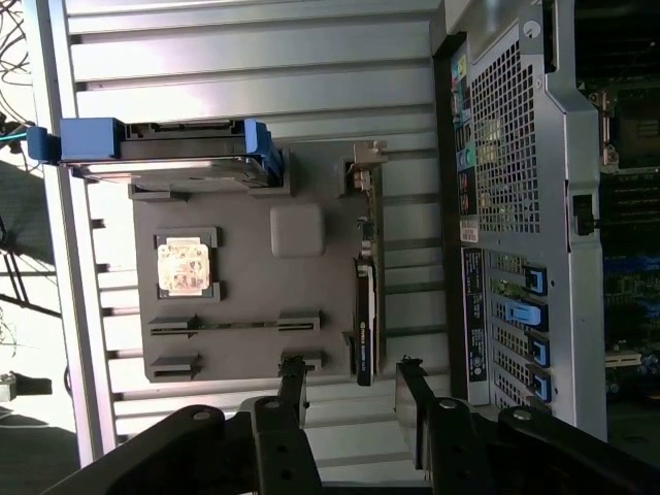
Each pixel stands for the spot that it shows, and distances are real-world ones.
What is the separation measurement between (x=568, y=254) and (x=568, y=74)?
9.3cm

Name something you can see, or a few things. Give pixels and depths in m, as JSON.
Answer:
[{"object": "gpu", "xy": [367, 300], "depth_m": 0.286}]

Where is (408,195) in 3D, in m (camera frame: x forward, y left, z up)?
(0.362, -0.071, 0.051)

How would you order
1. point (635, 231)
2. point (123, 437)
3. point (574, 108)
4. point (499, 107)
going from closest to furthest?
point (574, 108), point (499, 107), point (635, 231), point (123, 437)

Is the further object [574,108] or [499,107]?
[499,107]

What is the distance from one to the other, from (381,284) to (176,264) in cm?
17.4

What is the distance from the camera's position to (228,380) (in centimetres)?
37.1

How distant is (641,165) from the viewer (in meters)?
0.34

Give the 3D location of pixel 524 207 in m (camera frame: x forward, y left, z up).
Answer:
(0.239, -0.115, 0.026)

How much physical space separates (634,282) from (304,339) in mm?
294

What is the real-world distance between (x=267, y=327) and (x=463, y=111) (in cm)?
23.5

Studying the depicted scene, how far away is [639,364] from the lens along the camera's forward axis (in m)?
0.35

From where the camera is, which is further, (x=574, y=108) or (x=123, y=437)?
(x=123, y=437)

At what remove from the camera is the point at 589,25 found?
33.2cm

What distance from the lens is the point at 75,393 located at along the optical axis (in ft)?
1.22

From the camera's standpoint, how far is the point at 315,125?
35.7 cm

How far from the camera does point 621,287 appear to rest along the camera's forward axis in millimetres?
352

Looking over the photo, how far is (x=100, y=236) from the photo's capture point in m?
0.36
